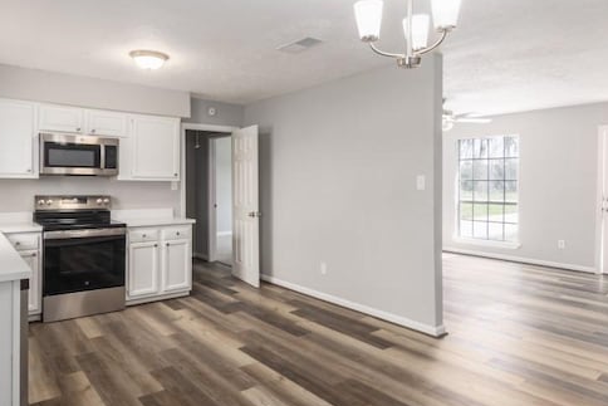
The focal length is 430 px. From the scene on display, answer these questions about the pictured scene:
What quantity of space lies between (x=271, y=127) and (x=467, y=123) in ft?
12.8

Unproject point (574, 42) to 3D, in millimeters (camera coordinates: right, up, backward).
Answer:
(2073, 1237, -3437)

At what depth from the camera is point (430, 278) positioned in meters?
3.74

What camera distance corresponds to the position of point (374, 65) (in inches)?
159

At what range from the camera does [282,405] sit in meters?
2.51

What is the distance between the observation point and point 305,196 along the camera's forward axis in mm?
4984

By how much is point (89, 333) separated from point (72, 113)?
2142 mm

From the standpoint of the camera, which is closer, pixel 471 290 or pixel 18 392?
pixel 18 392

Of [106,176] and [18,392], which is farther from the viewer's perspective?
[106,176]

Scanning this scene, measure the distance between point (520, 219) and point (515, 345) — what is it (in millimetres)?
3937

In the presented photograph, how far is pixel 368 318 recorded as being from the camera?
4136 mm

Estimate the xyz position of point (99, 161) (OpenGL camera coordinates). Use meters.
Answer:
(-2.07, 0.42, -4.29)

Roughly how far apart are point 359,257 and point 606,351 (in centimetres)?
205

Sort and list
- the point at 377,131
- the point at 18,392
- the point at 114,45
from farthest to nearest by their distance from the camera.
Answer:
the point at 377,131 > the point at 114,45 > the point at 18,392

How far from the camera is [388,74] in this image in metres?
3.99

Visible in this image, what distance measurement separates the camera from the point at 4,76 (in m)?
3.84

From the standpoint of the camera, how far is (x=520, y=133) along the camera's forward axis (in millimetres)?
6890

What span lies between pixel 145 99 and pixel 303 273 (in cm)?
263

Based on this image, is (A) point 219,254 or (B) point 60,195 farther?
(A) point 219,254

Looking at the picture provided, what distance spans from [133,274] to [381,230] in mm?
2531

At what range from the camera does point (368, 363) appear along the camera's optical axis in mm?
3102

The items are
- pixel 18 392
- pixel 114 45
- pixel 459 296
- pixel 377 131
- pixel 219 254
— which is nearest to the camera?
pixel 18 392

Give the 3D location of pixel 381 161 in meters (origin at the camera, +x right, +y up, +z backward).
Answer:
(0.72, 0.39, -4.10)
